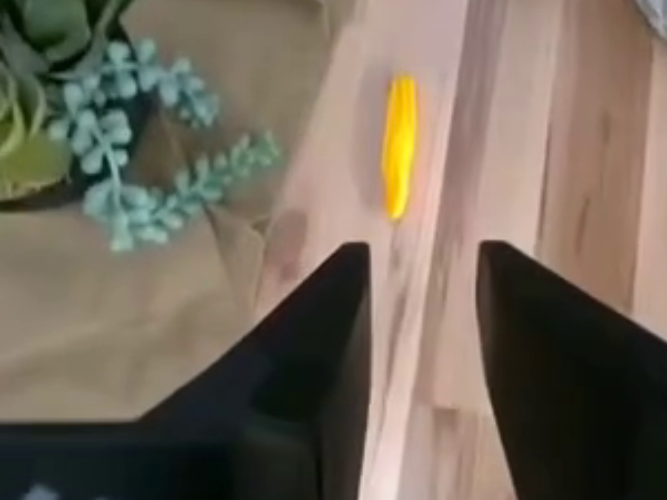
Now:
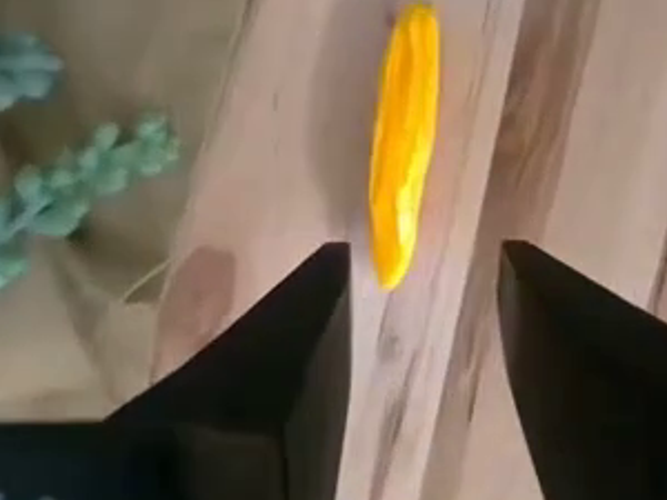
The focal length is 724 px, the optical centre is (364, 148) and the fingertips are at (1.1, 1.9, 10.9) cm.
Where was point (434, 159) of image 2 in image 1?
[417, 148]
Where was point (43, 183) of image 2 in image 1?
[209, 164]
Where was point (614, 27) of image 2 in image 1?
[503, 84]
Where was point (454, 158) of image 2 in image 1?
[427, 148]
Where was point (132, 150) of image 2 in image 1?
[257, 149]
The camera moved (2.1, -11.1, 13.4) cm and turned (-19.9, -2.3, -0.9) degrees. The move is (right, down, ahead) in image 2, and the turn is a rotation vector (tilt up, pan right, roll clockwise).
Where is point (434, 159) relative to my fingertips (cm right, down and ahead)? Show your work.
In image 1: (417, 148)
Lens distortion: small
With the camera's turn undone = (417, 148) rotated by (19.9, 2.3, 0.9) degrees = (453, -113)
Shift in y = -113 - 159 = -272 px
Pixels from centre = -113 - 148 = -261 px
Depth = (focal length * move down - pixels from centre * move ahead) / shift = (724 * (-11.1) - (-261) * 13.4) / (-272) = (-8036.4 - (-3497.4)) / (-272) = -4539 / (-272) = 16.7 cm
Right of the camera = (x - centre x) * depth / focal length = (434 - 364) * 16.7 / 724 = 1.6 cm
Down from the camera = (y - centre y) * depth / focal length = (159 - 148) * 16.7 / 724 = 0.3 cm
From the fingertips = (right, down, depth) - fingertips = (1.6, 0.3, 16.7) - (1.1, 1.9, 10.9) = (0.5, -1.6, 5.8) cm
Would closing now pinch that exact spot? no
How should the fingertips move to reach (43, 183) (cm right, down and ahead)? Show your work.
In image 1: (209, 164)
Lens distortion: small
With the camera's turn undone = (209, 164) rotated by (19.9, 2.3, 0.9) degrees = (234, -98)
Shift in y = -98 - 183 = -281 px
Pixels from centre = -98 - 148 = -246 px
Depth = (focal length * move down - pixels from centre * move ahead) / shift = (724 * (-11.1) - (-246) * 13.4) / (-281) = (-8036.4 - (-3296.4)) / (-281) = -4740 / (-281) = 16.9 cm
Right of the camera = (x - centre x) * depth / focal length = (43 - 364) * 16.9 / 724 = -7.5 cm
Down from the camera = (y - centre y) * depth / focal length = (183 - 148) * 16.9 / 724 = 0.8 cm
From the fingertips = (right, down, depth) - fingertips = (-7.5, 0.8, 16.9) - (1.1, 1.9, 10.9) = (-8.6, -1.1, 6.0) cm
Would closing now pinch that exact spot? no
